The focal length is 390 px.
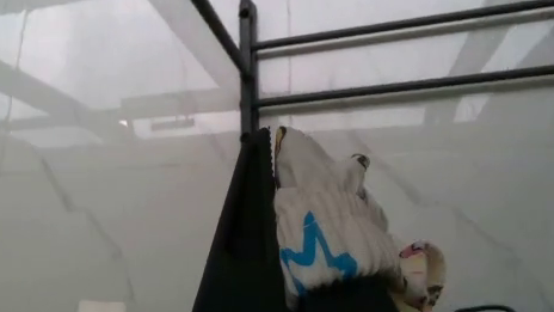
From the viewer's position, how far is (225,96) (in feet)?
3.052

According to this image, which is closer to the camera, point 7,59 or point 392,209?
point 392,209

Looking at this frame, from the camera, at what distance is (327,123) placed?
2.844ft

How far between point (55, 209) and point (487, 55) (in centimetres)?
105.9

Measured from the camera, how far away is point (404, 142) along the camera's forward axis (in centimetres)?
82.7

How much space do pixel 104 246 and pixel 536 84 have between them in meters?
0.987

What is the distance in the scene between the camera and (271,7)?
3.165 feet

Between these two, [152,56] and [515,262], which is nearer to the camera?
[515,262]

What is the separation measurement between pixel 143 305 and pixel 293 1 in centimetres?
79.4

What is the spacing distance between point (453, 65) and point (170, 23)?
694 mm

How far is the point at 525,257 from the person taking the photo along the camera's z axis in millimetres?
740

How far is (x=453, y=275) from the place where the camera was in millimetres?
741

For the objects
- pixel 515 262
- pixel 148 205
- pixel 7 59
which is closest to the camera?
pixel 515 262

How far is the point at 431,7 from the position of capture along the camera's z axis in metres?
0.889

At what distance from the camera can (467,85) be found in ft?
2.724

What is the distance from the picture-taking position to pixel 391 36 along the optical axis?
88.7cm

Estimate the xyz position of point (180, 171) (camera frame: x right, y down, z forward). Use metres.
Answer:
(-0.229, 0.037, 0.902)

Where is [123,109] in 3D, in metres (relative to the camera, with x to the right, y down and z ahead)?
(-0.401, -0.121, 0.973)

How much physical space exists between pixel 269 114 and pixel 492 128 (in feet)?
1.483

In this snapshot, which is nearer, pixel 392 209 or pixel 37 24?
pixel 392 209

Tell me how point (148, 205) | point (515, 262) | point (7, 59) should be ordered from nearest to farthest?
point (515, 262), point (148, 205), point (7, 59)

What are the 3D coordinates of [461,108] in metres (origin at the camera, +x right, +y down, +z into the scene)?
(0.370, -0.097, 0.824)

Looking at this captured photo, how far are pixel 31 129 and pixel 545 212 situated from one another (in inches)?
47.47
